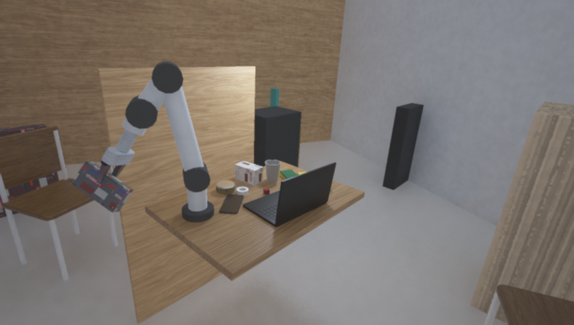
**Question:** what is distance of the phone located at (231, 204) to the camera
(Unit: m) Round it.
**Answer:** 1.3 m

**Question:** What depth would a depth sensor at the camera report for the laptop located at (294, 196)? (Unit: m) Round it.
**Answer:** 1.2 m

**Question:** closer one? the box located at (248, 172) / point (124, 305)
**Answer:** The box located at (248, 172)

